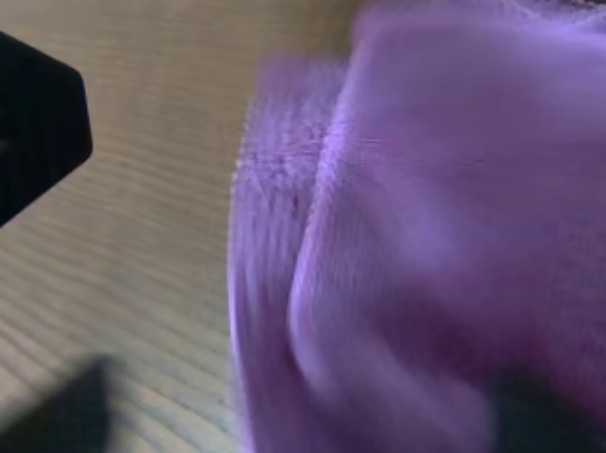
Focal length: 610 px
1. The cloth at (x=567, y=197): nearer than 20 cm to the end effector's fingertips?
Yes.
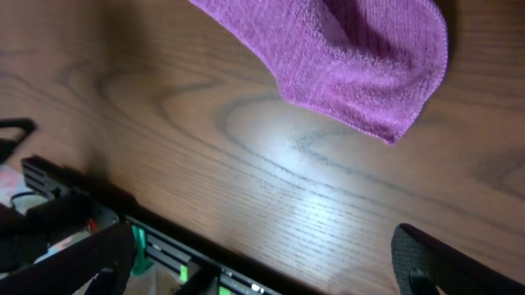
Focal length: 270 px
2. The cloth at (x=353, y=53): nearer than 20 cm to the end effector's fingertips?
Yes.
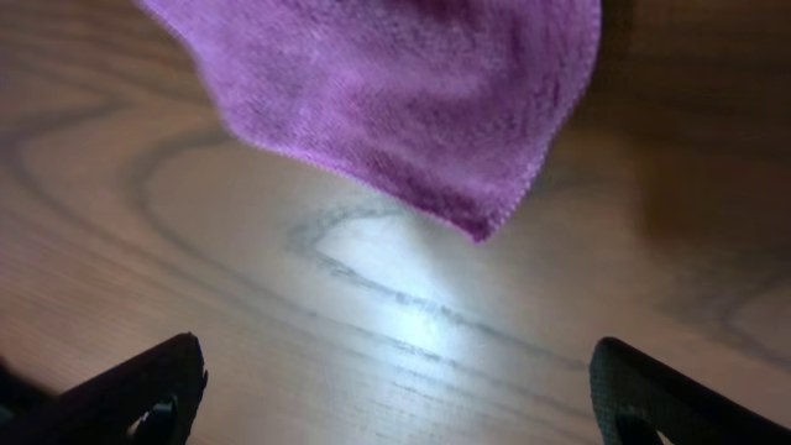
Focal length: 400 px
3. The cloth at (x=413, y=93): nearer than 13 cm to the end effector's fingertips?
Yes.
